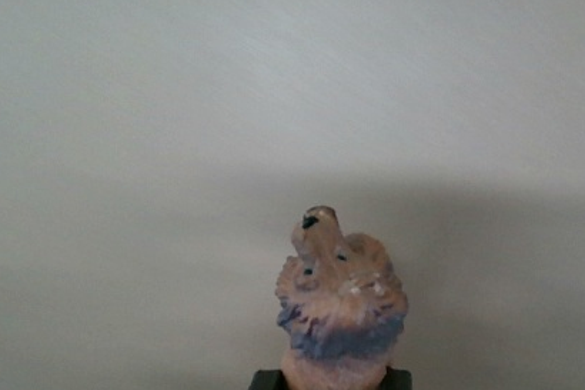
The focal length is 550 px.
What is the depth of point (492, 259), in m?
0.25
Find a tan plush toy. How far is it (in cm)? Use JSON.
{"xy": [340, 295], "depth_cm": 13.6}
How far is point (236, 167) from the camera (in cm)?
25.1
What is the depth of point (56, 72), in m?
0.25
